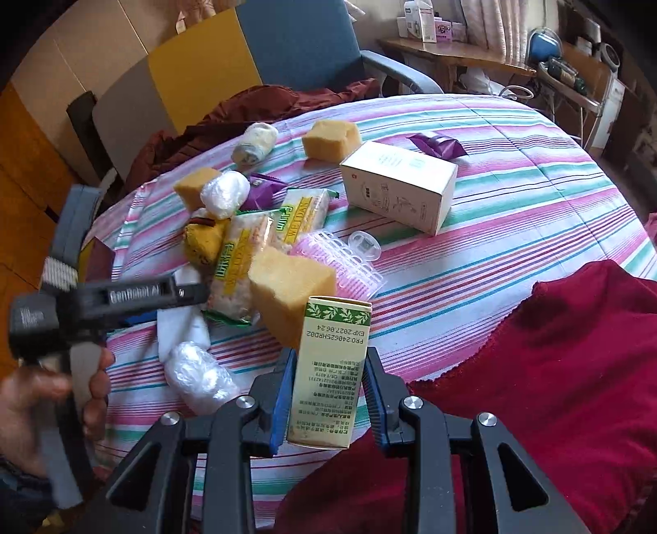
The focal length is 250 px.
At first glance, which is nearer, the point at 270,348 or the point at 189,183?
the point at 270,348

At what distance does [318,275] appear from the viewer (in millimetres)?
149

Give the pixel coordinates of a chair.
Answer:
[304, 45]

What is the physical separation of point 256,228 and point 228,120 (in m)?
0.435

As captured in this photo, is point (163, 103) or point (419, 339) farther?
point (163, 103)

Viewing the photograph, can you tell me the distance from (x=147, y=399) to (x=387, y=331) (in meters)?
0.243

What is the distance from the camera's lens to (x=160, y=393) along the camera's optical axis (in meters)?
0.193

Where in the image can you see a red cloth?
(554,370)

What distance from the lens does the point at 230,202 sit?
0.676 feet

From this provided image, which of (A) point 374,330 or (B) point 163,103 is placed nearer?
(A) point 374,330

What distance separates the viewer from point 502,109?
31.3 cm

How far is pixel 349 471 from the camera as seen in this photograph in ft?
0.431

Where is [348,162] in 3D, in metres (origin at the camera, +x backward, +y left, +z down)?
(-0.212, -0.020, -0.115)

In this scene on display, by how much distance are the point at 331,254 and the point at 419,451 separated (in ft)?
0.467

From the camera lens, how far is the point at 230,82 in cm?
62.2

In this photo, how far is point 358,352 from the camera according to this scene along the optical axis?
0.110 meters

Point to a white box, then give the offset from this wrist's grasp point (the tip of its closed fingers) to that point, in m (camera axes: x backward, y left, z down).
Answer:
(403, 185), offset (-0.061, -0.062, -0.121)

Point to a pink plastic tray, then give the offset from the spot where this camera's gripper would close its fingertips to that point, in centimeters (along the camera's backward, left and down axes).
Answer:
(349, 263), offset (-4.8, -1.5, -5.4)

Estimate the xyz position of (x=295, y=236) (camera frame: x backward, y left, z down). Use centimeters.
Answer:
(-22.0, 2.8, -4.5)

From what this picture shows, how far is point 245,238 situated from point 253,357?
101 millimetres

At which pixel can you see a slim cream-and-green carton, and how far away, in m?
(329, 370), 0.109 m

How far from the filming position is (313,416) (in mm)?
104
